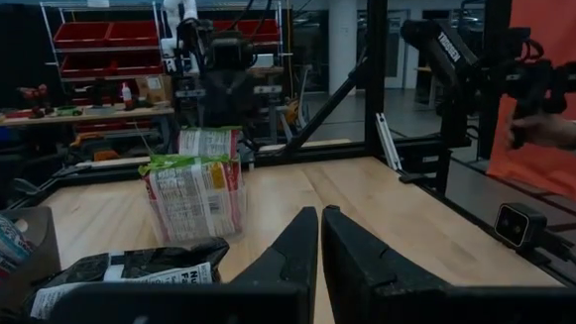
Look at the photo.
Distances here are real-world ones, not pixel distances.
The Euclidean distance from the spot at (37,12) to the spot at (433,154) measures 4275 millimetres.
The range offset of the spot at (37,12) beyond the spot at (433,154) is 2600 millimetres.
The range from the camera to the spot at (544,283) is 349 millimetres.
